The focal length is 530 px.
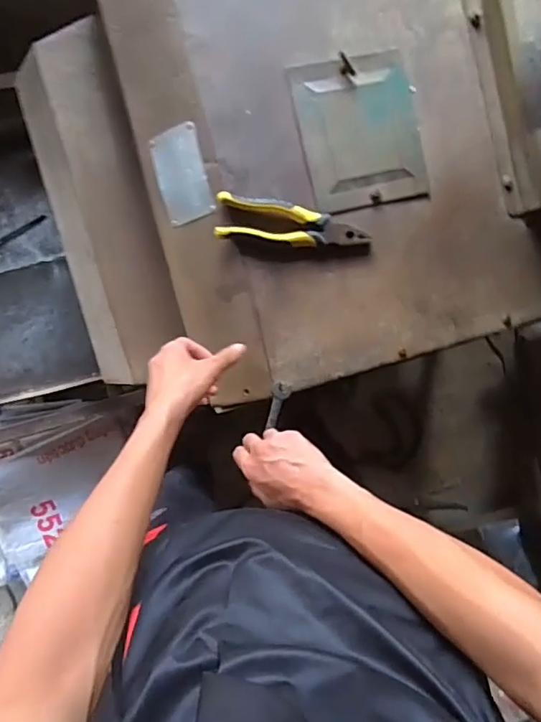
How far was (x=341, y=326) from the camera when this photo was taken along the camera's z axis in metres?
0.693

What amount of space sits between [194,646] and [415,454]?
1.286m

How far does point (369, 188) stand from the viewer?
69.1 cm

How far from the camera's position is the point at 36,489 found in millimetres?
1136

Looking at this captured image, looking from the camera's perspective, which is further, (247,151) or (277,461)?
(247,151)

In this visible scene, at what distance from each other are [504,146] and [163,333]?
53.7cm

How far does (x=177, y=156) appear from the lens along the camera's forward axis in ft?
2.166

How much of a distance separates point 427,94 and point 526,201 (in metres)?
0.195

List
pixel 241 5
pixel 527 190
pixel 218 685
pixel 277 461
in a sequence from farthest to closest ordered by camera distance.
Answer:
pixel 527 190
pixel 241 5
pixel 277 461
pixel 218 685

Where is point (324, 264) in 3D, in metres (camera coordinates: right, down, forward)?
(0.070, -0.125, 0.687)

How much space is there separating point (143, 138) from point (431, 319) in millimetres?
447

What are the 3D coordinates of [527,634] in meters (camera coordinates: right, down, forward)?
(0.165, 0.176, 0.342)

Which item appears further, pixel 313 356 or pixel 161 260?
pixel 161 260

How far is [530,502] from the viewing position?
1.537m

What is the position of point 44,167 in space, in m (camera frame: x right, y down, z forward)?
(-0.338, -0.289, 0.795)

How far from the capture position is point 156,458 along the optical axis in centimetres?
46.6

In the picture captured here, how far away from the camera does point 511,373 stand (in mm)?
1542

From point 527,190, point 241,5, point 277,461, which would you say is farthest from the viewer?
point 527,190

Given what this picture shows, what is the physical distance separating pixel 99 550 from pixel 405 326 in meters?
0.479

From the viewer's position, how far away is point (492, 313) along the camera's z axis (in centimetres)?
73.0

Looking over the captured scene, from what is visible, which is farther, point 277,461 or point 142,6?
point 142,6

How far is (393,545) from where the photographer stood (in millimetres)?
456

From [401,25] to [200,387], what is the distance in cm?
53.3
